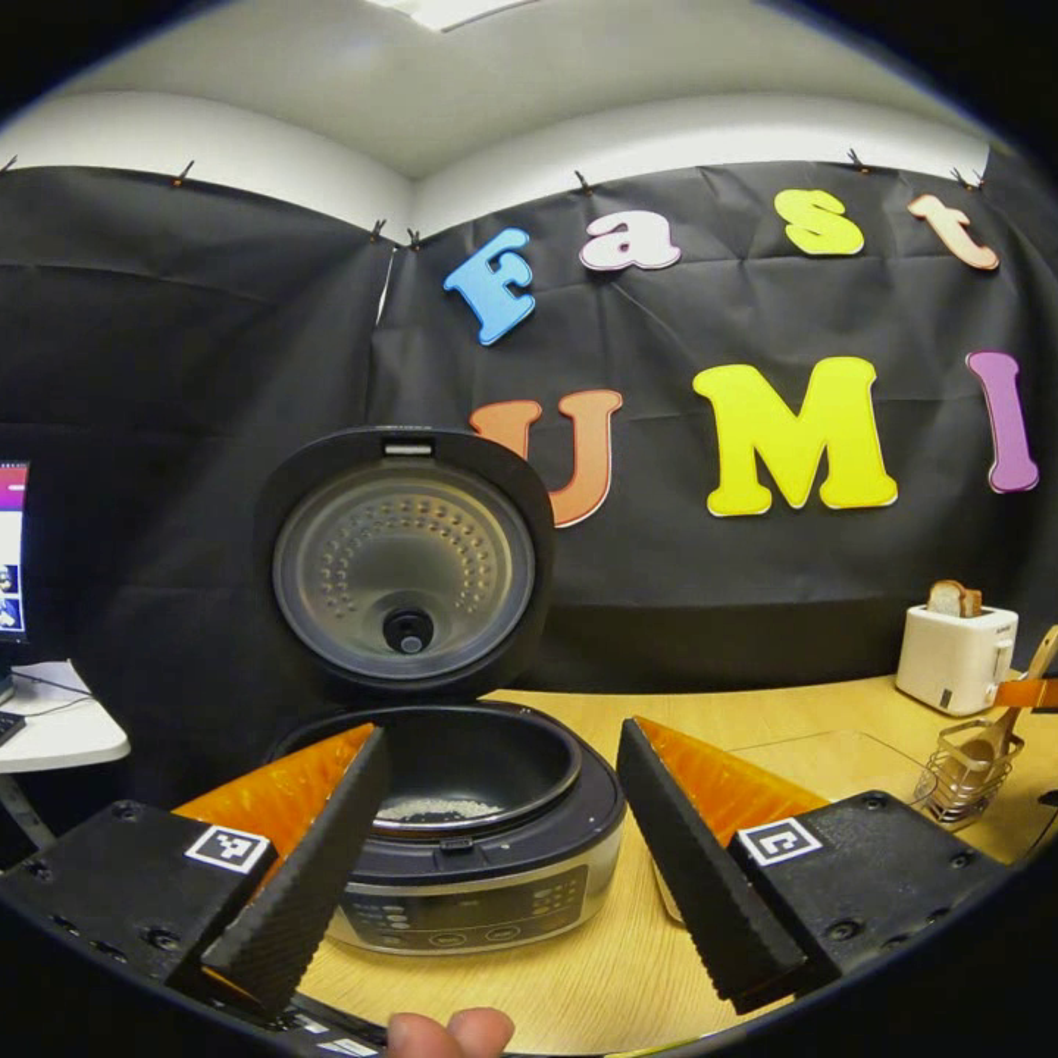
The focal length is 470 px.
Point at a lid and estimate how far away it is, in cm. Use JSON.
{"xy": [403, 512], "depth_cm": 30.6}
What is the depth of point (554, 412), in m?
0.848
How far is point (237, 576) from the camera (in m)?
0.819
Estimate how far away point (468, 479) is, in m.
0.298
